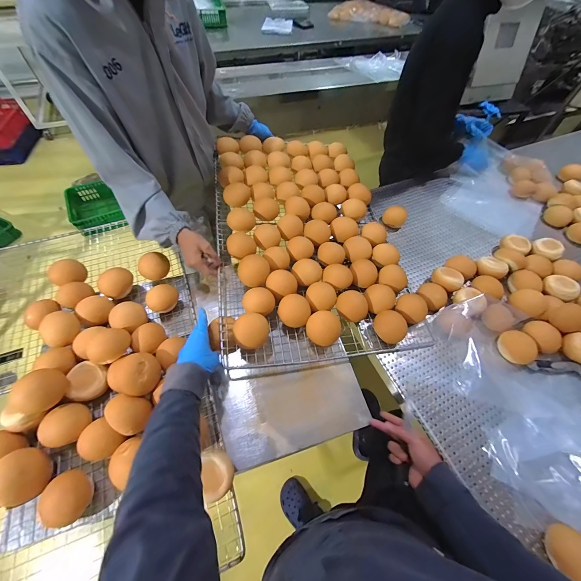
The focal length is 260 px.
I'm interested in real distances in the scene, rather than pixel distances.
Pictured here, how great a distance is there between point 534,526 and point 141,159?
3.697ft

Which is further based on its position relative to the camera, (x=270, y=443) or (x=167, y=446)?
(x=270, y=443)

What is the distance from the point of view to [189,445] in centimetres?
36.7

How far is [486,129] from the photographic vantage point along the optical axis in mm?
950

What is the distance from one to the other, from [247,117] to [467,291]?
908mm

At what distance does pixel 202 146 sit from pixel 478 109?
156.0cm

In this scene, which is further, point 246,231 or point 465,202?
point 465,202

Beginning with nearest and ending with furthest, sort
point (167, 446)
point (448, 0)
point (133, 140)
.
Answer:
point (167, 446), point (133, 140), point (448, 0)

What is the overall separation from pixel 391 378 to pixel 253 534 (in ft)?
2.911

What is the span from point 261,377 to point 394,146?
1019mm

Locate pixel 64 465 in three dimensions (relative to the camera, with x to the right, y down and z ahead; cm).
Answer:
(-43.6, 33.7, 51.0)

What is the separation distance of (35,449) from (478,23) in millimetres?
1507

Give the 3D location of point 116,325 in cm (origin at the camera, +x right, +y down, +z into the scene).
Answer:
(-40.0, 8.0, 60.8)

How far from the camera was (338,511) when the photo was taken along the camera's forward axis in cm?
52.2

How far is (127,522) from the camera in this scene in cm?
27.1

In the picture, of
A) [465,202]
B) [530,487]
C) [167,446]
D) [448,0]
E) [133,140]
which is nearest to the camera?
[167,446]

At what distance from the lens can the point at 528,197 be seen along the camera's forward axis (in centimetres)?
100.0

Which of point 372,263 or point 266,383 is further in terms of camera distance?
point 372,263

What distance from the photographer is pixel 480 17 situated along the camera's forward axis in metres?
0.758

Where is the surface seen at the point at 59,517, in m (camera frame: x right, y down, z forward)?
(-0.382, 0.374, 0.436)

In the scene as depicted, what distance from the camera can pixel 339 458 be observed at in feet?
3.925

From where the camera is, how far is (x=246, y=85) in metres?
1.436

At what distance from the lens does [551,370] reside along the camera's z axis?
0.621 metres
